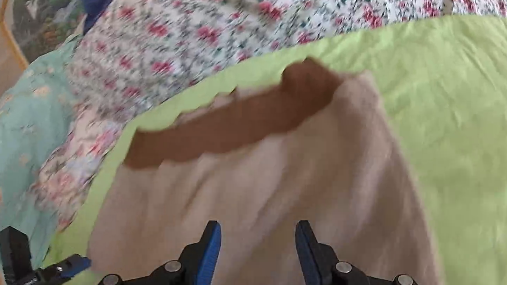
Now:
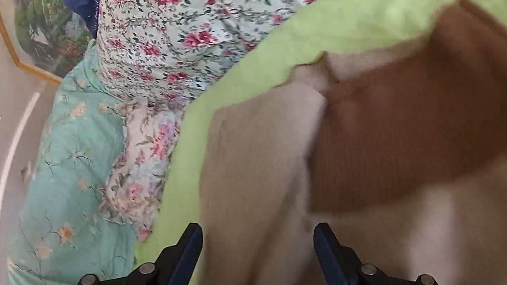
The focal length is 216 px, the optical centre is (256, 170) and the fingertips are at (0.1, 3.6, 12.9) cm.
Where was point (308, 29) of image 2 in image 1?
[233, 77]
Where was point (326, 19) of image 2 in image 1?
[245, 72]
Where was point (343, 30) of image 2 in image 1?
[251, 79]
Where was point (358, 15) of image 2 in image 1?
[263, 71]
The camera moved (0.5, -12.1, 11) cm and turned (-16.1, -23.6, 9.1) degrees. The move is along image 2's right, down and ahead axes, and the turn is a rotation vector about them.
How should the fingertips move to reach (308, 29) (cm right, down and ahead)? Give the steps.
Match in image 1: (233, 77)
Lens distortion: too large to triangulate
Depth ≈ 21.4 cm
Right of the camera ≈ 6.4 cm
Down from the camera ≈ -17.1 cm
From the fingertips = (right, down, depth) - fingertips = (6.4, -17.1, 21.4) - (0.1, 3.6, 12.9) = (6.3, -20.7, 8.5) cm
Is that point where the fingertips would close? no
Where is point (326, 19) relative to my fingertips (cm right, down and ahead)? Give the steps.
Match in image 1: (245, 72)
Lens distortion: too large to triangulate
Depth ≈ 19.3 cm
Right of the camera ≈ 8.1 cm
Down from the camera ≈ -17.5 cm
From the fingertips = (right, down, depth) - fingertips = (8.1, -17.5, 19.3) - (0.1, 3.6, 12.9) = (8.0, -21.1, 6.4) cm
Is that point where the fingertips would close? no
